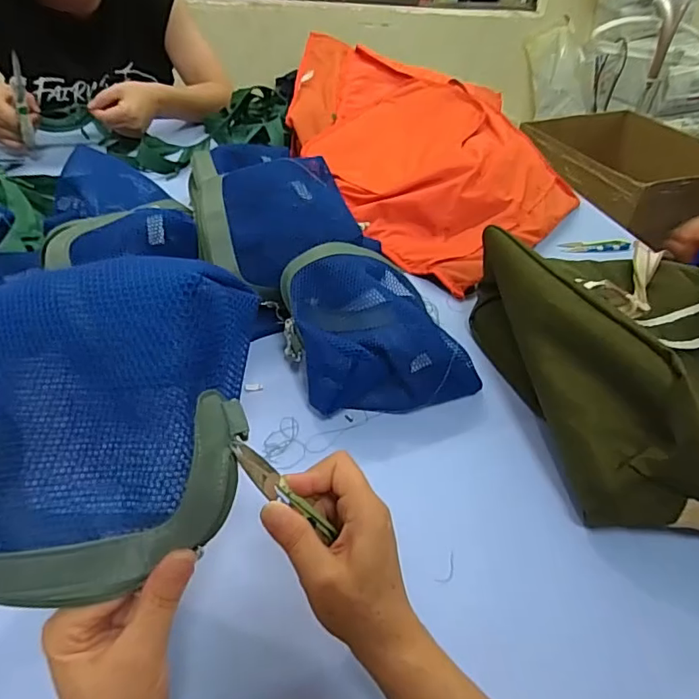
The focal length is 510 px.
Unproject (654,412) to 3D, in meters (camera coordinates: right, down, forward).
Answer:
(0.236, 0.048, 0.391)

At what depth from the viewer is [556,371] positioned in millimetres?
469

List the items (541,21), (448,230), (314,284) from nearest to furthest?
(314,284), (448,230), (541,21)

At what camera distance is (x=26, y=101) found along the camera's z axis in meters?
0.86

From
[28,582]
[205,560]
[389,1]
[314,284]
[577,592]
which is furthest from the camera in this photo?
[389,1]

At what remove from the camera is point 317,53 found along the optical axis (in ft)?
3.18

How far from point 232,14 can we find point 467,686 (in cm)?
220.4

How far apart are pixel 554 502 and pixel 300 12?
2068 mm

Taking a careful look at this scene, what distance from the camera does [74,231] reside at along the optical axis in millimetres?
510

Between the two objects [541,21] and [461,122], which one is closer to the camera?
[461,122]

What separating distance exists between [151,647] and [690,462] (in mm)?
376

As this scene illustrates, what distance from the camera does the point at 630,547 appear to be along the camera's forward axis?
436mm

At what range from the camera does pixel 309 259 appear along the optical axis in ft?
1.75

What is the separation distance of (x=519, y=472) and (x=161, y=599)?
34.5 centimetres

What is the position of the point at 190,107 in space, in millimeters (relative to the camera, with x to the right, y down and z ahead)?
(-313, -479, 1018)

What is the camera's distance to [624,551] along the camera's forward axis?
436mm

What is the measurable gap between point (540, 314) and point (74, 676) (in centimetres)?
43.3

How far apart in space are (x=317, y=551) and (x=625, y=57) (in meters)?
2.27

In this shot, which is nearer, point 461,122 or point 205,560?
point 205,560

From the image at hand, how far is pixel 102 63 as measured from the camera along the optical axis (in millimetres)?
1113

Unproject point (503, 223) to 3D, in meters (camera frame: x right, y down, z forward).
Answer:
(0.238, -0.196, 0.786)

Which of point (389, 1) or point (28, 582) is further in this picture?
point (389, 1)

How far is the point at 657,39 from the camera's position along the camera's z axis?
1.82 meters
